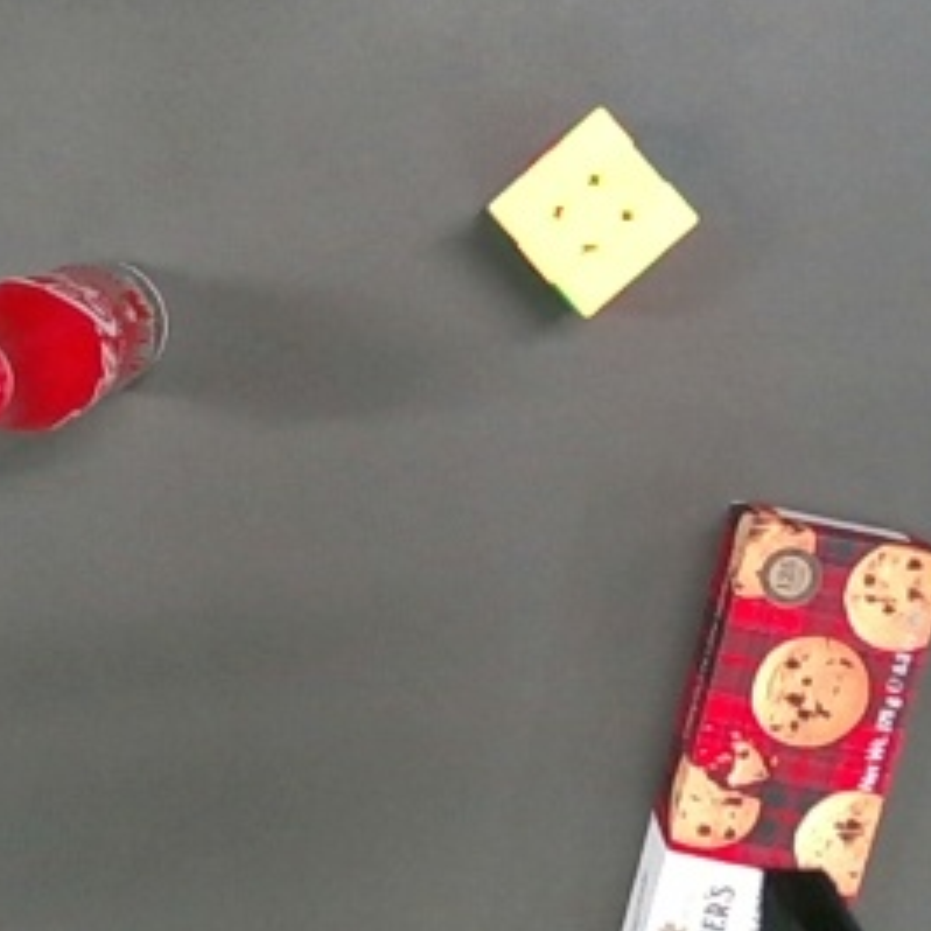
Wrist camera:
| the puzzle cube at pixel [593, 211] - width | 0.06 m |
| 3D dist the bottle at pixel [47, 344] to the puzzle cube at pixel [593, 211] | 0.20 m |
